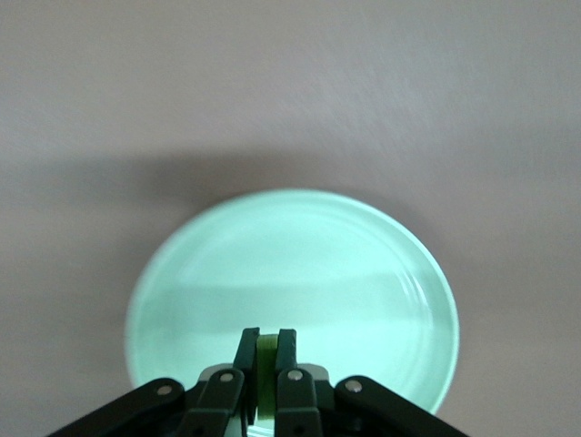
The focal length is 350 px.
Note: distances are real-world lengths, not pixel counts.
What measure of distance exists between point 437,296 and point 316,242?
7.9cm

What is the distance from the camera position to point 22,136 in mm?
205

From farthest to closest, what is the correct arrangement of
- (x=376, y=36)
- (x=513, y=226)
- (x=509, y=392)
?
(x=509, y=392), (x=513, y=226), (x=376, y=36)

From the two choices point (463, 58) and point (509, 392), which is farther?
point (509, 392)

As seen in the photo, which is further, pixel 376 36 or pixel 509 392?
pixel 509 392

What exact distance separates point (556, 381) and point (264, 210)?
23.7cm

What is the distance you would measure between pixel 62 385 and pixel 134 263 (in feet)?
0.345

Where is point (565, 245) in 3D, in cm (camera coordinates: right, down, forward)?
(17.6, 1.7, 22.3)

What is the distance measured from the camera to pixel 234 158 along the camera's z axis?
0.685ft

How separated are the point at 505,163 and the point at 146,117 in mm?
216

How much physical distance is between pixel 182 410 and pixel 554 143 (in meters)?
0.241

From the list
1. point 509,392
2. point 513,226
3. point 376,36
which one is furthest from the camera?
point 509,392

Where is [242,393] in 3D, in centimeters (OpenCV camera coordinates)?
(-1.5, 5.6, 11.1)

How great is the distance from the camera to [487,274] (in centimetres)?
22.6

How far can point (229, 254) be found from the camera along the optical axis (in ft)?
0.702

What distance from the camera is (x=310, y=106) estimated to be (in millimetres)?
203

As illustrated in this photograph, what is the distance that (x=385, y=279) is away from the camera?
219 millimetres

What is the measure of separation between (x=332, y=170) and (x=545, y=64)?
13.6cm

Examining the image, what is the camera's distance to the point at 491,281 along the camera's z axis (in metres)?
0.227

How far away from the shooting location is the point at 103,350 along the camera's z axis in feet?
0.767

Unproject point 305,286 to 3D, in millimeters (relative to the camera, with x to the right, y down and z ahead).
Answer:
(9, 42, 221)

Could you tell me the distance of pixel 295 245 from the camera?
0.214m

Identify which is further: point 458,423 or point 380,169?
point 458,423
